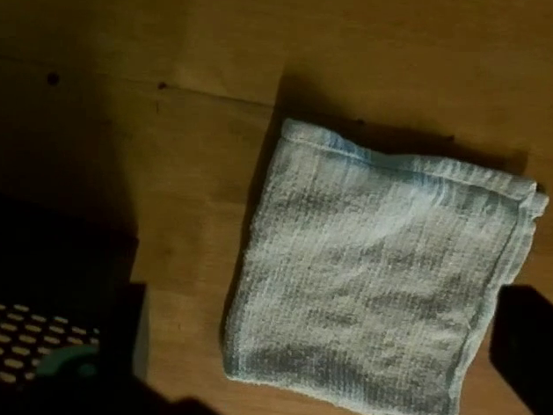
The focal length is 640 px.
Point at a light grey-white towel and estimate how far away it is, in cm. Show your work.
Position in the image: (392, 234)
Edge pixels: (343, 406), (414, 156)
Span in pixels = √((414 − 343)² + (406 − 156)²) = 260 px
Real span ≈ 19.9 cm
Distance from the camera = focal length × real span / span in pixels = 640 × 19.9 / 260 = 49.0 cm
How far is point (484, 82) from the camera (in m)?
0.462
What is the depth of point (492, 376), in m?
0.524
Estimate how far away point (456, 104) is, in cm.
46.6
